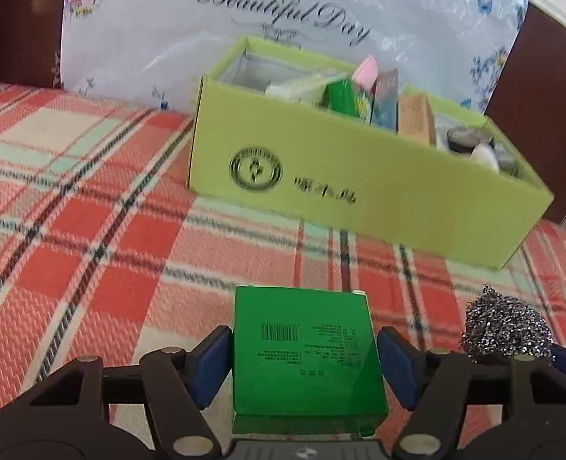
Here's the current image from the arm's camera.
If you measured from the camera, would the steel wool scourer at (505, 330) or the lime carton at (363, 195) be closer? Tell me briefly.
Looks like the steel wool scourer.

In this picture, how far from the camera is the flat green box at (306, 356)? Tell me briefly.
About 5.4 in from the camera.

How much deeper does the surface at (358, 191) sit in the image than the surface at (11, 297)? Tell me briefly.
3.7 in more distance.

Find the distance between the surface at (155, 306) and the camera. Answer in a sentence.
I'd say 7.8 in.

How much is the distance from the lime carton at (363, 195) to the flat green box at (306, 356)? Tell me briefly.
About 6.1 in, straight-line.

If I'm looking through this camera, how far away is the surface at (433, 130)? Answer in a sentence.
That's 11.0 in.

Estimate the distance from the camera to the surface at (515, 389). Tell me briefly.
Depth: 2.8 in.

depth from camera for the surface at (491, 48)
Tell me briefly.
Roughly 13.1 in from the viewpoint.

